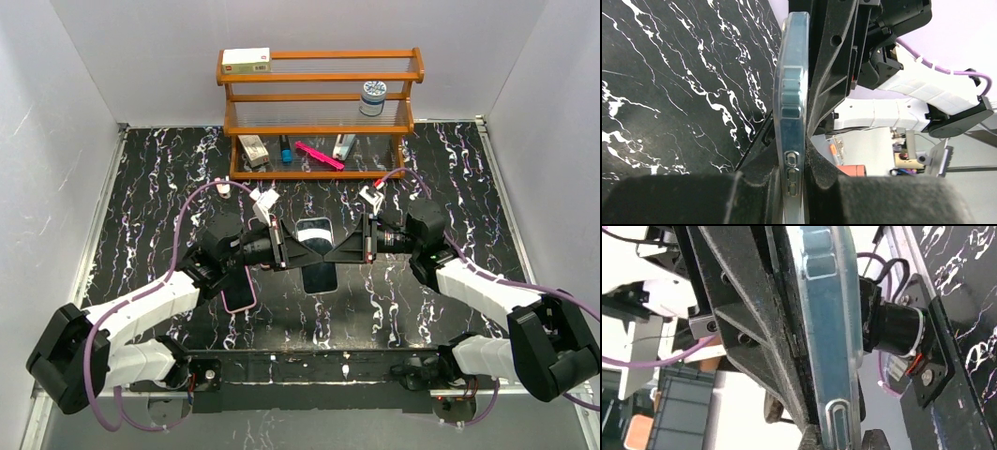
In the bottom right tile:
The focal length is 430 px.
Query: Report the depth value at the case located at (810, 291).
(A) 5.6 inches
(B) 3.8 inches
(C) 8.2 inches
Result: B
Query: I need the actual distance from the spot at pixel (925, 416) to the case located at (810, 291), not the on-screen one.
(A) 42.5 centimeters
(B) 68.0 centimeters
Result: A
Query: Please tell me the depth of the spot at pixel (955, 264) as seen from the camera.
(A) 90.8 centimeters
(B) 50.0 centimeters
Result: B
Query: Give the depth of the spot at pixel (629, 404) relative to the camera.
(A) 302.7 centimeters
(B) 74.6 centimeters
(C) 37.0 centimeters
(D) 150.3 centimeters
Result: A
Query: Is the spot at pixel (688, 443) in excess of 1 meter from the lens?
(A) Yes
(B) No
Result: A
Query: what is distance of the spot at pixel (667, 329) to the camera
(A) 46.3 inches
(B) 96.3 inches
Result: A
